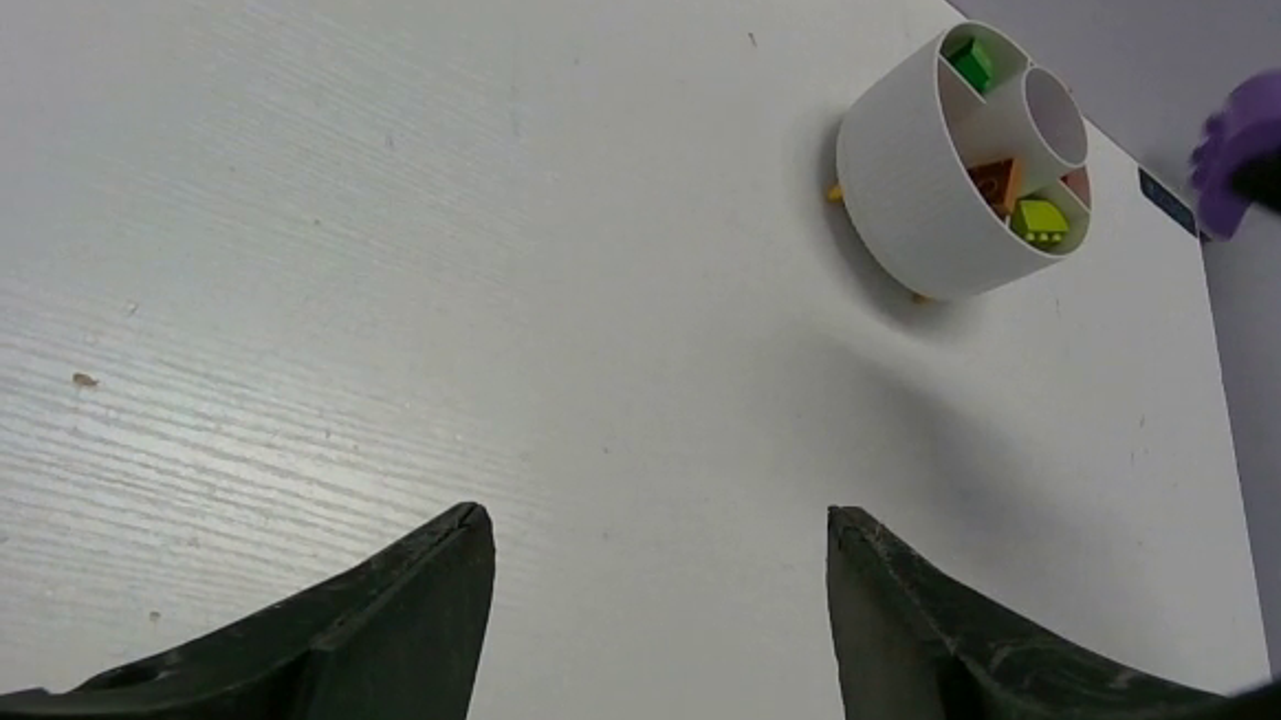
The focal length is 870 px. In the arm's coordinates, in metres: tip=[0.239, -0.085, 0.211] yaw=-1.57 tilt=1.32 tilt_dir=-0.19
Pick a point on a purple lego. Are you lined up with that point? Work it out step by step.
Purple lego: at (1255, 122)
Spot straight below the gripper: (323, 640)
Error right in the image ≈ 0.262 m
Error up in the image ≈ 0.201 m
Image right, in the arm's axes = (cos(yaw), sin(yaw)) = (cos(-1.57), sin(-1.57)) = (0.001, -1.000)
Image up, in the arm's axes = (-sin(yaw), cos(yaw)) = (1.000, 0.001)
Move = error right * image right + error up * image up = 0.262 * (0.001, -1.000) + 0.201 * (1.000, 0.001) = (0.201, -0.262) m
New position = tip + move = (0.239, -0.085) + (0.201, -0.262) = (0.440, -0.347) m
Length of the move = sqrt(0.201^2 + (-0.262)^2) = 0.330 m
Lined up (within 0.02 m)? 0.330 >= 0.02, so no
